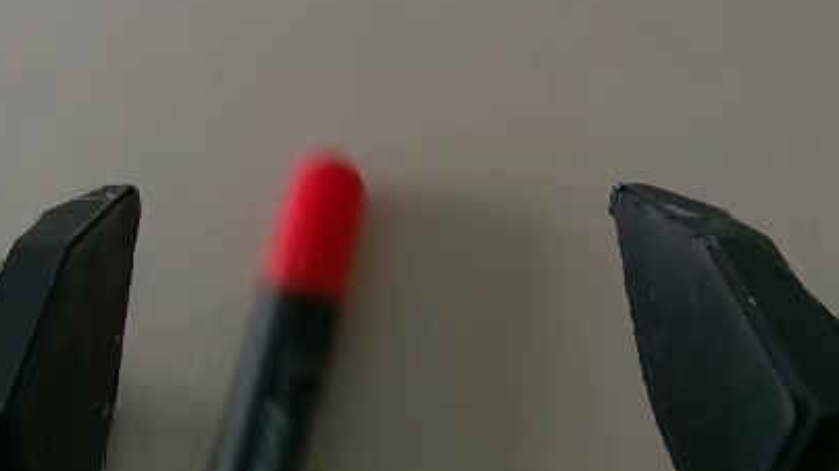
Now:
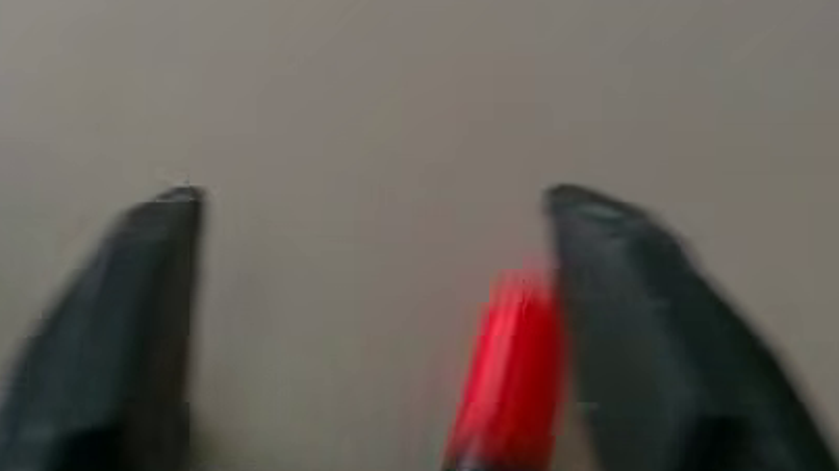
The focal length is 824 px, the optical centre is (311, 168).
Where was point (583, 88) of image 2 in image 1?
[367, 45]
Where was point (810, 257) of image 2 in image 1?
[575, 114]
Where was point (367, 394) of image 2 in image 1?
[248, 323]
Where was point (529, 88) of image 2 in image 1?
[325, 58]
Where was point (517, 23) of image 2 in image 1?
[305, 15]
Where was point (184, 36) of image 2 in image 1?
[48, 101]
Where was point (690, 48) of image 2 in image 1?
out of view
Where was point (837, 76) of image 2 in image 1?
out of view
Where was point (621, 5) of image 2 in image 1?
out of view
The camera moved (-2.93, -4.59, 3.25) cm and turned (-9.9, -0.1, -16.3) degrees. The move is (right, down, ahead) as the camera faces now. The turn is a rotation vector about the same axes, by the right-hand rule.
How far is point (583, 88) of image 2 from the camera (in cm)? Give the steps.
Same point in image 1: (367, 45)
Lens distortion: small
With the camera's turn undone = (367, 45) rotated by (9.9, 0.1, 16.3) degrees = (425, -82)
Disparity in y = -82 − 88 = -170 px
Pixels from centre = -82 − 168 = -250 px
Depth = (focal length × move down − pixels from centre × move ahead) / disparity = (824 × (-4.59) − (-250) × 3.25) / (-170) = (-3782.16 − (-812.5)) / (-170) = -2969.66 / (-170) = 17.5 cm
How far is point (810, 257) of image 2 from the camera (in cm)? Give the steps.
Same point in image 1: (575, 114)
Lens distortion: small
With the camera's turn undone = (575, 114) rotated by (9.9, 0.1, 16.3) degrees = (606, 49)
Disparity in y = 49 − 257 = -208 px
Pixels from centre = 49 − 168 = -119 px
Depth = (focal length × move down − pixels from centre × move ahead) / disparity = (824 × (-4.59) − (-119) × 3.25) / (-208) = (-3782.16 − (-386.75)) / (-208) = -3395.41 / (-208) = 16.3 cm
